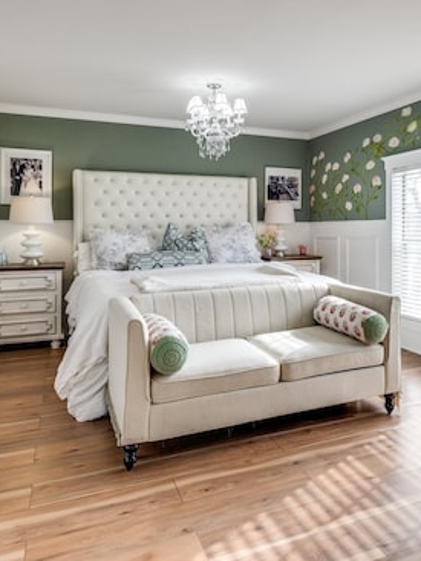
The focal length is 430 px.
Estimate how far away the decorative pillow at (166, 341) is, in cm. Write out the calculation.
Edge pixels: (158, 314), (165, 376)
True span: about 31.6 cm
Span in pixels = sqrt((165 - 158)^2 + (376 - 314)^2) = 62 px
Depth = focal length * true span / span in pixels = 430 * 31.6 / 62 = 219.2 cm
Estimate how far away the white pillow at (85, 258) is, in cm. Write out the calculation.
Edge pixels: (83, 242), (84, 272)
True span: about 31.3 cm
Span in pixels = sqrt((84 - 83)^2 + (272 - 242)^2) = 30 px
Depth = focal length * true span / span in pixels = 430 * 31.3 / 30 = 448.6 cm
